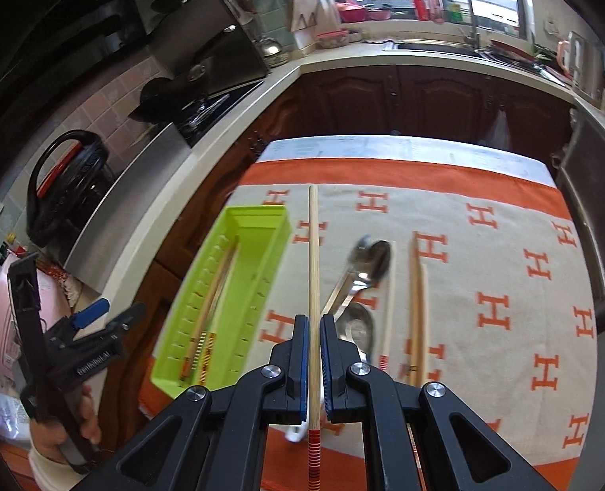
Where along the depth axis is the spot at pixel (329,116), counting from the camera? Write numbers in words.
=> Ninety centimetres.
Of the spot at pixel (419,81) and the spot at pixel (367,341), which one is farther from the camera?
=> The spot at pixel (419,81).
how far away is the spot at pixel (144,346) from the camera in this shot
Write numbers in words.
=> Thirty-six centimetres.
